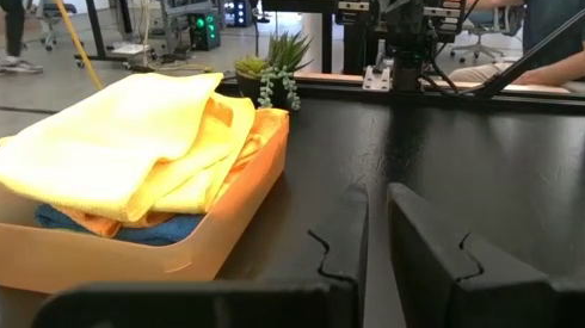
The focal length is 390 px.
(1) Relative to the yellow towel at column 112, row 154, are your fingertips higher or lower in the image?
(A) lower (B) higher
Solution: A
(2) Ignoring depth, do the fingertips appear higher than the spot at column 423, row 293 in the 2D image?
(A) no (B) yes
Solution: B
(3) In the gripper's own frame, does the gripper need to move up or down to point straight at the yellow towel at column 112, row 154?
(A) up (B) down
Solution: B
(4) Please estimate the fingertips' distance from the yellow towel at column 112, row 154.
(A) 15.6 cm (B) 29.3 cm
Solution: B
